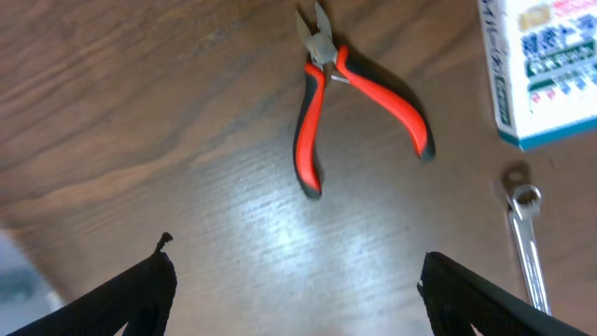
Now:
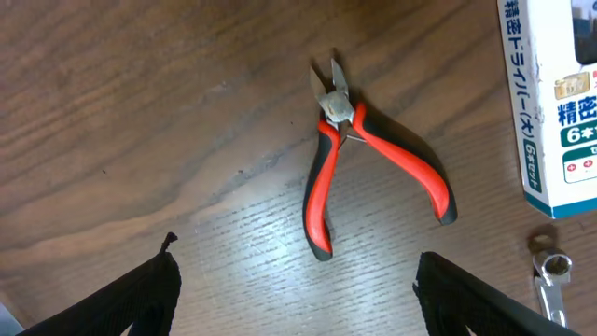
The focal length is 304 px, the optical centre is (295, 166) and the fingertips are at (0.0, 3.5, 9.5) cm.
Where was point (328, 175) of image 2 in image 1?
[315, 116]
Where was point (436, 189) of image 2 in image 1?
[415, 127]
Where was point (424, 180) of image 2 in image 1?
[405, 119]
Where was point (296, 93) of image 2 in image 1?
[283, 39]
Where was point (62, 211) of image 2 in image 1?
[71, 160]
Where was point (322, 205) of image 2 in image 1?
[310, 147]
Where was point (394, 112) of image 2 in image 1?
[375, 55]
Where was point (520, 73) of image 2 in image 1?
[490, 10]
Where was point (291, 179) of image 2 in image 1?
[282, 124]
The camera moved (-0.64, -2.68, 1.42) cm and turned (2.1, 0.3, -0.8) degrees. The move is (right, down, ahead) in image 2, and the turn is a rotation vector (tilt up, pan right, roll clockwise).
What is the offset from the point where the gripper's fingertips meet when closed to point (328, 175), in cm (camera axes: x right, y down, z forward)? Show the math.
In image 1: (315, 116)
Lens distortion: small
Corrected for the turn = (315, 116) rotated by (-2.1, -0.3, 0.8) degrees = (314, 128)
Shift in y = 128 - 175 = -47 px
Pixels from centre = 128 - 166 = -38 px
Depth = (focal length · move down - pixels from centre · move ahead) / shift = (304 · (-2.68) - (-38) · 1.42) / (-47) = (-814.72 - (-53.96)) / (-47) = -760.76 / (-47) = 16.2 cm
Right of the camera = (x - centre x) · depth / focal length = (328 - 295) · 16.2 / 304 = 1.8 cm
Down from the camera = (y - centre y) · depth / focal length = (175 - 166) · 16.2 / 304 = 0.5 cm
From the fingertips = (right, down, depth) - fingertips = (1.8, 0.5, 16.2) - (0.0, 3.5, 9.5) = (1.8, -3.0, 6.7) cm
Would the fingertips close on that exact spot? no
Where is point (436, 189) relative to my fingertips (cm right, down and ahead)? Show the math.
In image 1: (415, 127)
Lens distortion: small
Corrected for the turn = (415, 127) rotated by (-2.1, -0.3, 0.8) degrees = (413, 140)
Shift in y = 140 - 189 = -49 px
Pixels from centre = 140 - 166 = -26 px
Depth = (focal length · move down - pixels from centre · move ahead) / shift = (304 · (-2.68) - (-26) · 1.42) / (-49) = (-814.72 - (-36.92)) / (-49) = -777.8 / (-49) = 15.9 cm
Right of the camera = (x - centre x) · depth / focal length = (436 - 295) · 15.9 / 304 = 7.4 cm
Down from the camera = (y - centre y) · depth / focal length = (189 - 166) · 15.9 / 304 = 1.2 cm
From the fingertips = (right, down, depth) - fingertips = (7.4, 1.2, 15.9) - (0.0, 3.5, 9.5) = (7.4, -2.3, 6.4) cm
Would the fingertips close on that exact spot? no
